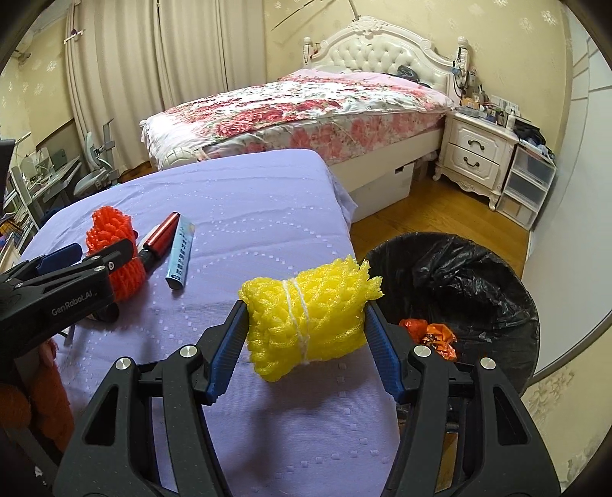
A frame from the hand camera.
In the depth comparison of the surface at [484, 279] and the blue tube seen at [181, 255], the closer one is the blue tube seen at [181, 255].
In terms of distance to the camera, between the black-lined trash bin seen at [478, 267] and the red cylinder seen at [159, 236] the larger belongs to the black-lined trash bin.
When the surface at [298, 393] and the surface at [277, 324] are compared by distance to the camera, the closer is the surface at [277, 324].
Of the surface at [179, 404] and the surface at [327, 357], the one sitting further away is the surface at [327, 357].
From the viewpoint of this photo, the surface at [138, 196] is 12.7 inches away.
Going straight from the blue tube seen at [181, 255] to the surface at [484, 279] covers 15.5 inches.
